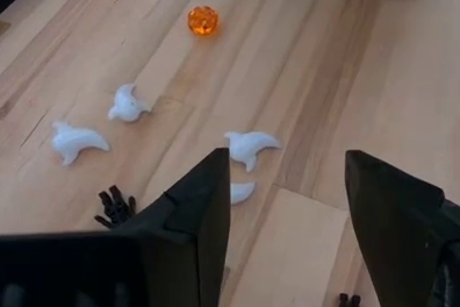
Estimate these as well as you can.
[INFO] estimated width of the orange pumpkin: 0.9 in
